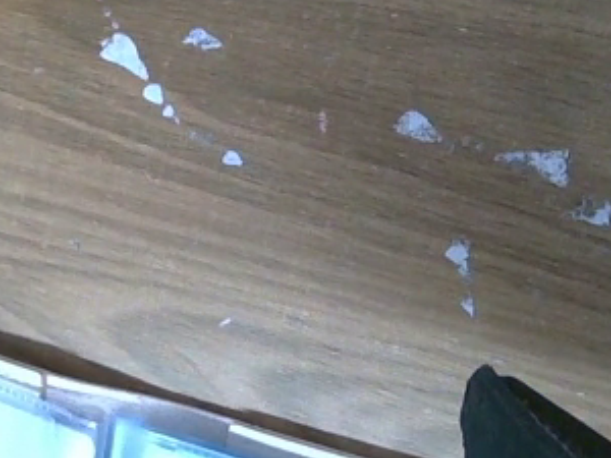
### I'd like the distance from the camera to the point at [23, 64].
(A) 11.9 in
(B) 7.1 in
(B) 7.1 in

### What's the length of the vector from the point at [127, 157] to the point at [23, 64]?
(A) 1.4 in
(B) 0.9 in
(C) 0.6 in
(A) 1.4 in

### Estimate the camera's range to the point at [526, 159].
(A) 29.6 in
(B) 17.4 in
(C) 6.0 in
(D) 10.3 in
(C) 6.0 in

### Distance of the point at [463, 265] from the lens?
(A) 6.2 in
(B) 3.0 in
(A) 6.2 in

